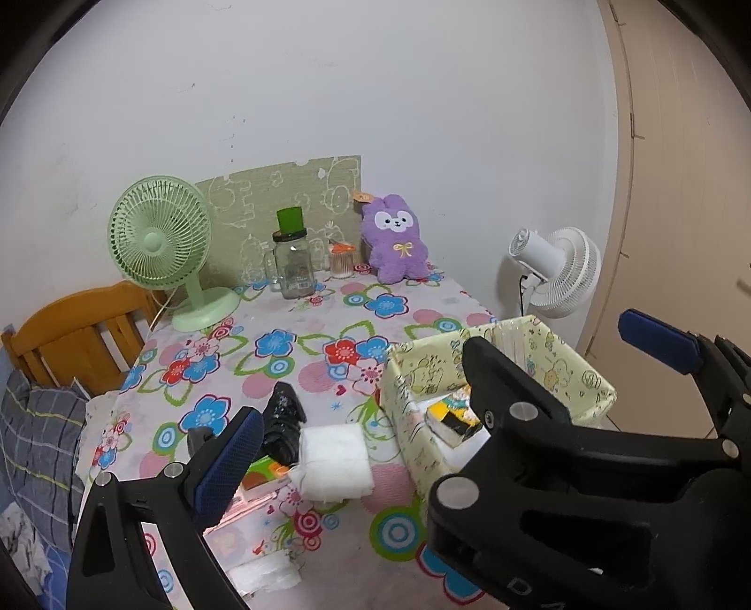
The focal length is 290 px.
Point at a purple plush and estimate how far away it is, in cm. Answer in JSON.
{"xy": [397, 242], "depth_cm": 60.8}
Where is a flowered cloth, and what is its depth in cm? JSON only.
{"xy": [301, 338], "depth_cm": 47.3}
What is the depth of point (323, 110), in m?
0.513
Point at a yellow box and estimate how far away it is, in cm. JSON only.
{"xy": [580, 371], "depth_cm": 24.7}
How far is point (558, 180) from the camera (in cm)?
76.1
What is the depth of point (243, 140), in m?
0.497
